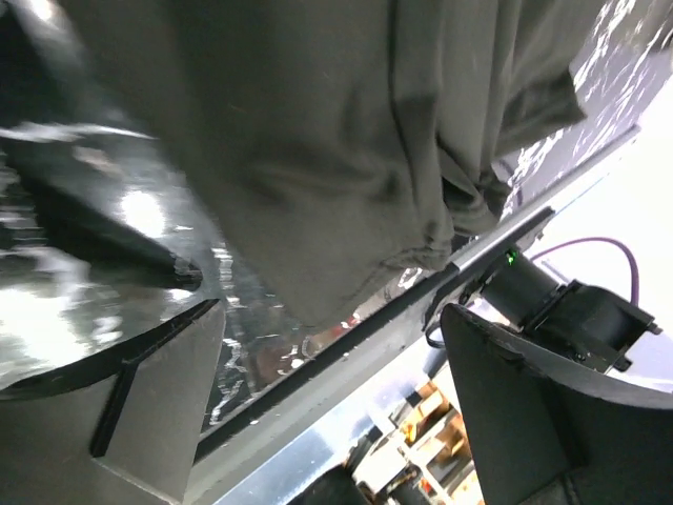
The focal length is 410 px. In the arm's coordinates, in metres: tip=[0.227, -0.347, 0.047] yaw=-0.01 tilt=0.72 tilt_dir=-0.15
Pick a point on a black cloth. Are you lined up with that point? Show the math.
Black cloth: at (334, 128)
Where the gripper would land if lowered vertically: (277, 250)
Gap right in the image ≈ 0.029 m
Gap up in the image ≈ 0.045 m
Image right, in the arm's axes = (cos(yaw), sin(yaw)) = (cos(-0.01), sin(-0.01)) = (1.000, -0.010)
Image up, in the arm's axes = (-sin(yaw), cos(yaw)) = (0.010, 1.000)
Move = gap right × image right + gap up × image up = 0.029 × (1.000, -0.010) + 0.045 × (0.010, 1.000) = (0.029, 0.045) m
Goal = tip + move = (0.227, -0.347) + (0.029, 0.045) = (0.256, -0.302) m
Distance to move = √(0.029² + 0.045²) = 0.054 m
Lined up (within 0.02 m)? 0.054 ≥ 0.02, so no
